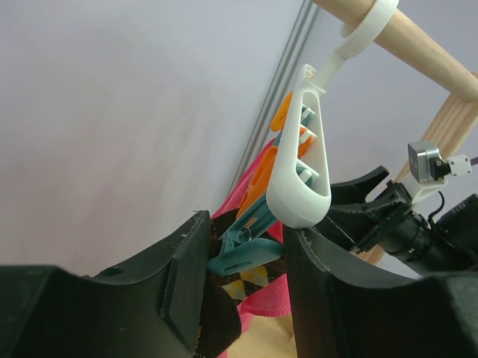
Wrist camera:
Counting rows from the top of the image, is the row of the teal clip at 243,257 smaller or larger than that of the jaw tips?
Larger.
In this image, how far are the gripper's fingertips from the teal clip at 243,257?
2 cm.
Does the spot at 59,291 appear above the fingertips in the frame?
No.
